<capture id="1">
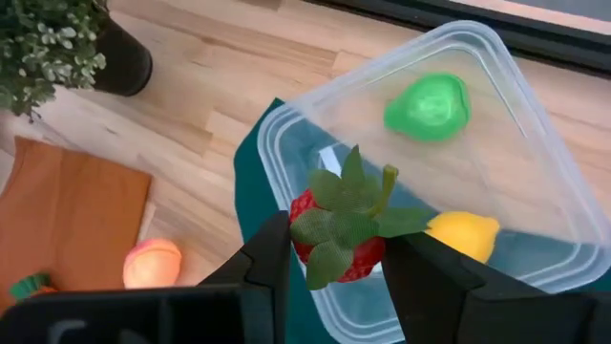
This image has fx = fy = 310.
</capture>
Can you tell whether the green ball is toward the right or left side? right
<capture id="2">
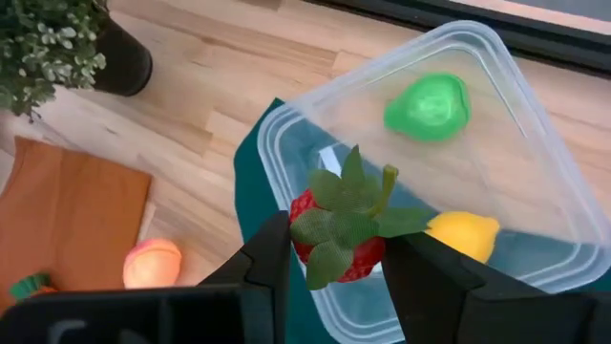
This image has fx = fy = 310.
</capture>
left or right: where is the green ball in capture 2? right
